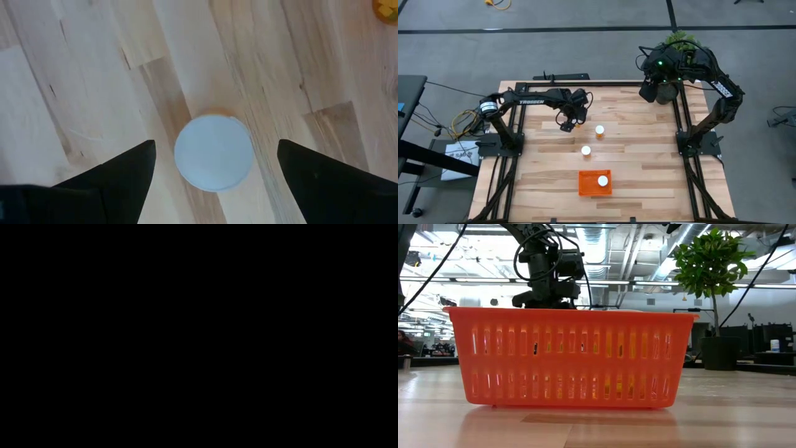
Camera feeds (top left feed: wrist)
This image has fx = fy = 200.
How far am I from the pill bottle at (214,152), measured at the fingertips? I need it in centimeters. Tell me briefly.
0.4 centimeters away.
